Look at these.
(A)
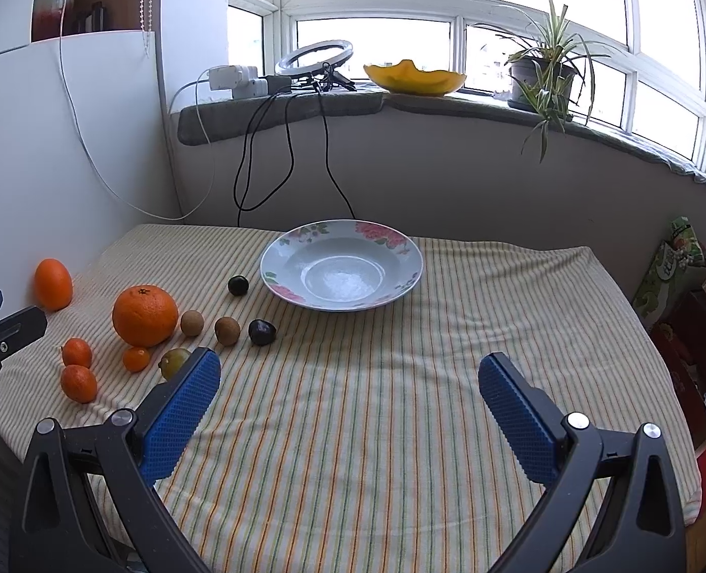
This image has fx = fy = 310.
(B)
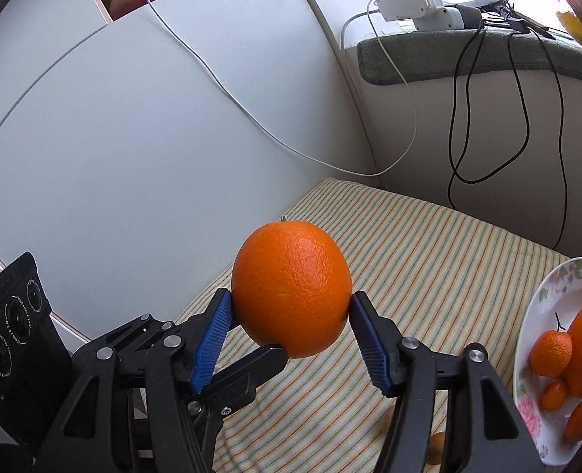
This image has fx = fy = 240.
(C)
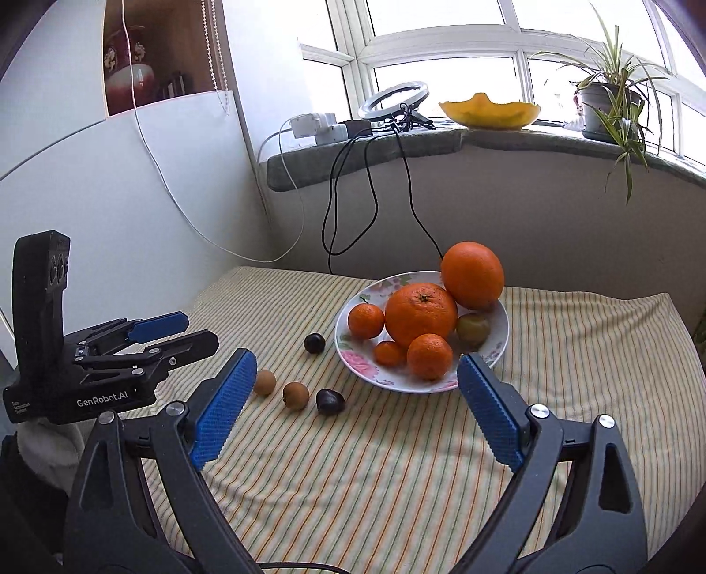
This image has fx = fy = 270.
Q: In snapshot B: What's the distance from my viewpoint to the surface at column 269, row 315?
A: I'd estimate 10.0 cm.
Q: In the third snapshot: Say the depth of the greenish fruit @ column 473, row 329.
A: Close to 23.3 cm.
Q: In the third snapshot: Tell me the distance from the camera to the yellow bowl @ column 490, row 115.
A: About 32.8 cm from the camera.
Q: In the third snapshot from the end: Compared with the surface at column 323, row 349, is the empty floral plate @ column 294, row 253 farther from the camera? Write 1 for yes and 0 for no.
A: 1
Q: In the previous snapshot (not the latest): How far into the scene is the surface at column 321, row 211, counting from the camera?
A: That's 35.0 cm.
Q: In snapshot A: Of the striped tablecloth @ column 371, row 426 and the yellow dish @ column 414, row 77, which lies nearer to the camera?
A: The striped tablecloth is in front.
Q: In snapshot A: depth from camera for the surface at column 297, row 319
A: I'd say 31.3 cm.
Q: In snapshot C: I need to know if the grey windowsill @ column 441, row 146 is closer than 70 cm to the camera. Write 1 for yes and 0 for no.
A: 1
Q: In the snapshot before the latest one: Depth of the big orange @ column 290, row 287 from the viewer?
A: 10.1 cm, roughly.
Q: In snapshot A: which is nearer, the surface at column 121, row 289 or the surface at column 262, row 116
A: The surface at column 121, row 289, I think.
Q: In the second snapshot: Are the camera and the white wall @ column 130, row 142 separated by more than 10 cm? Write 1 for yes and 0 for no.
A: 1
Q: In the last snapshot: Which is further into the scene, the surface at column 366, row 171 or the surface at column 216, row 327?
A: The surface at column 366, row 171.
